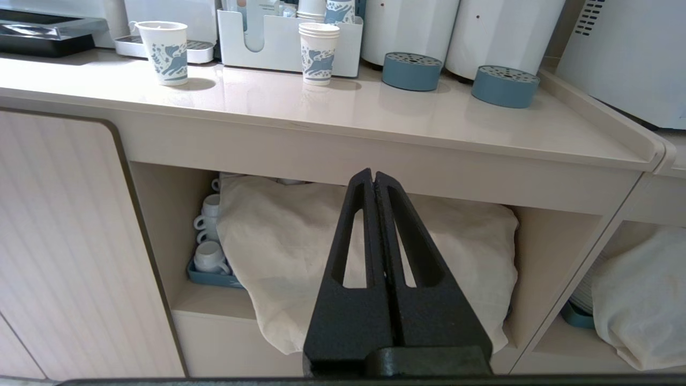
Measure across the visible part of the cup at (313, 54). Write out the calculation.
True size ≈ 5.9 cm
Opposite edges: (301, 54), (334, 54)
Apparent size = 334 - 301 = 33 px
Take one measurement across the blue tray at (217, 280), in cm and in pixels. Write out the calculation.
True size ≈ 12.4 cm
Opposite edges: (187, 268), (234, 287)
Apparent size = sqrt((234 - 187)^2 + (287 - 268)^2) = 51 px
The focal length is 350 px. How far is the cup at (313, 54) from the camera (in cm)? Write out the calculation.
Distance = focal length * true size / apparent size = 350 * 5.9 / 33 = 62.6 cm
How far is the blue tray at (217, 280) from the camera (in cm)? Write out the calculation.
Distance = focal length * true size / apparent size = 350 * 12.4 / 51 = 85.1 cm
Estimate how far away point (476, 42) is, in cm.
73.7
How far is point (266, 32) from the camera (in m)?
0.674
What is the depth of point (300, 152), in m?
0.542
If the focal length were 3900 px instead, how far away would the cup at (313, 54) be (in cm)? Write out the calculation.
Distance = focal length * true size / apparent size = 3900 * 5.9 / 33 = 697.3 cm
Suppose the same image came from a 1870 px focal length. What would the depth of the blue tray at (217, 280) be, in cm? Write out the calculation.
Distance = focal length * true size / apparent size = 1870 * 12.4 / 51 = 454.7 cm
